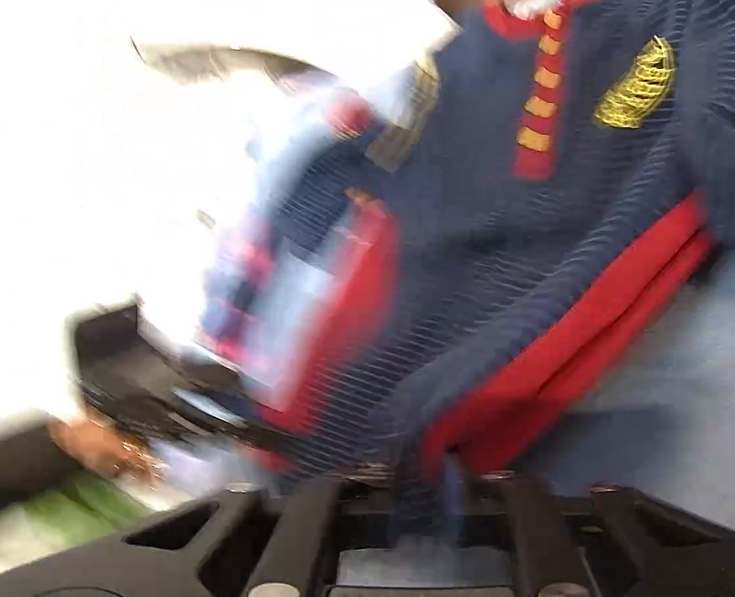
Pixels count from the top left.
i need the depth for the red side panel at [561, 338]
Around 150 mm.
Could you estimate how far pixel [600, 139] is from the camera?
264 mm from the camera.
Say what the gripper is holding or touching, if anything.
The gripper at the bottom edge appears to be touching the lower part of a navy and red knitted garment.
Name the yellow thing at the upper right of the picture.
A yellow embroidered emblem
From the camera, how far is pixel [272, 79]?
Around 908 mm.
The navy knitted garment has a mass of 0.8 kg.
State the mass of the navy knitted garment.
The navy knitted garment has a mass of 0.8 kg.
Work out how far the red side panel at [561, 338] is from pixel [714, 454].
I'd say 71 mm.
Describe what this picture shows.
A blurry close view shows a navy knitted garment with red trim and a yellow emblem above a dark gripper, with another dark mechanical part and other colourful fabric at the left.
